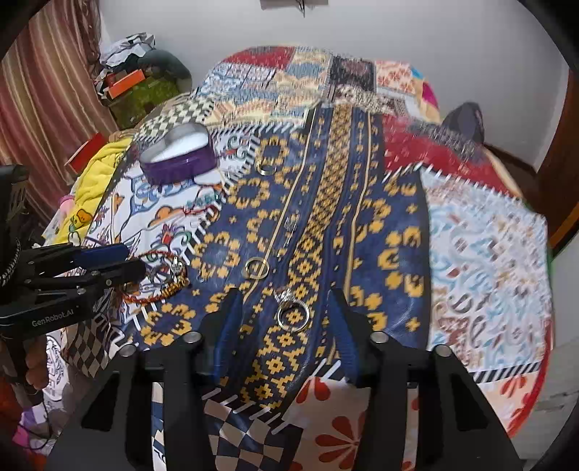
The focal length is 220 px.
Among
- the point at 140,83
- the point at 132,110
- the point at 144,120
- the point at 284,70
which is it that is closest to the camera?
the point at 284,70

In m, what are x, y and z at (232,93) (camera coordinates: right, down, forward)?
(-0.087, -0.251, 0.320)

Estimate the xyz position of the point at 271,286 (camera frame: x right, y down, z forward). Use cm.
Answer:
(-0.8, 3.3, 15.6)

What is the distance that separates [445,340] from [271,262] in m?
0.13

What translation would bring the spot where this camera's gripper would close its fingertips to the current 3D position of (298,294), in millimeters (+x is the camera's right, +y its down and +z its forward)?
(9, 0, 15)

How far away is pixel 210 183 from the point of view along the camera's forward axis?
0.22 m

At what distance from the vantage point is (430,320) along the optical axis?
90 mm

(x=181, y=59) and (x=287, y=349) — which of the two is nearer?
(x=287, y=349)

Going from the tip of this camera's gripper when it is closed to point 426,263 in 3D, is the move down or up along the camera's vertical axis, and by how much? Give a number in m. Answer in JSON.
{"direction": "up", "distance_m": 0.023}

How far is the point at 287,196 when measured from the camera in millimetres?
206

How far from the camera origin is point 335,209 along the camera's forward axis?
0.18 meters

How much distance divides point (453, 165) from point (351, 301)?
0.537ft

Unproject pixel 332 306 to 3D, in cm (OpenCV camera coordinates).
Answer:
(2.4, 3.2, 10.3)

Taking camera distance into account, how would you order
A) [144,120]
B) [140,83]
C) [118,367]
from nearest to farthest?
[118,367] < [144,120] < [140,83]

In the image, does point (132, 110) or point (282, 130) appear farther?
point (132, 110)

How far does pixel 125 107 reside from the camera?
1128 mm

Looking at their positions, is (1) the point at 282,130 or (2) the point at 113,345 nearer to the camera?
(2) the point at 113,345

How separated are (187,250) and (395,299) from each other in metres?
0.16

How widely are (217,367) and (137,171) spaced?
30.1 centimetres

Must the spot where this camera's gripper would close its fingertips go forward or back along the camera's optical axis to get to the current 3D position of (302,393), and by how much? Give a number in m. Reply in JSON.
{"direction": "back", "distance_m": 0.034}

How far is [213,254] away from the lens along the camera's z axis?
0.570 ft

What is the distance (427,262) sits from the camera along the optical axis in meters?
0.10

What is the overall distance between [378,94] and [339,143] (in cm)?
43.8

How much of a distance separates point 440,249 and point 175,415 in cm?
14.3

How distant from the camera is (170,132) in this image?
0.842 feet

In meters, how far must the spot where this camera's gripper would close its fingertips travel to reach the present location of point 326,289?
0.03

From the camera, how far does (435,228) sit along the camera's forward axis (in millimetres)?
111
